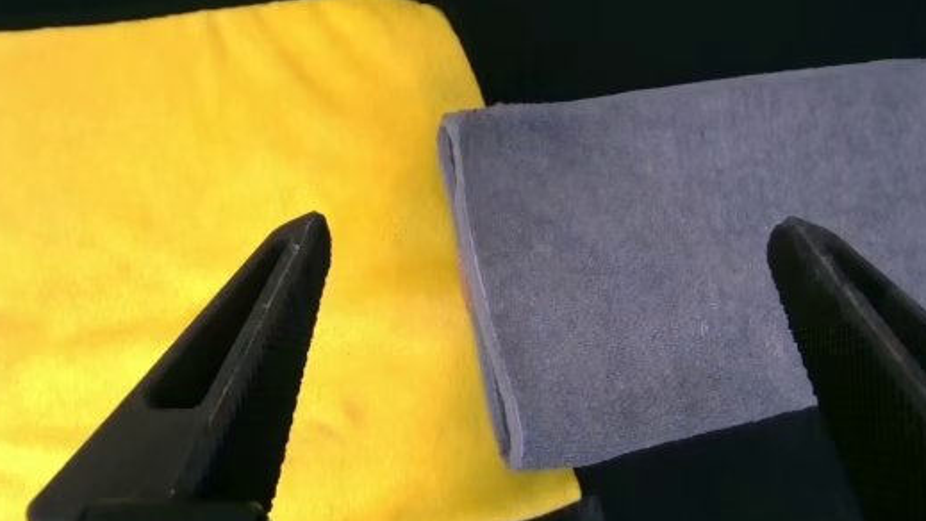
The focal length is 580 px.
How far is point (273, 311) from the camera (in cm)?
9.7
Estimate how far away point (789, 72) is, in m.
0.33
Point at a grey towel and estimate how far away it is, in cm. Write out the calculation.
Location: (625, 191)
Edge pixels: (722, 81), (787, 409)
Size in the image = sqrt((787 - 722)^2 + (409 - 81)^2) = 334 px
Physical size: about 18.1 cm
Depth = focal length * physical size / size in the image = 580 * 18.1 / 334 = 31.4 cm
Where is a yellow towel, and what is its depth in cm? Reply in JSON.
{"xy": [132, 141], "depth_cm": 25.5}
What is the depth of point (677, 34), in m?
0.32
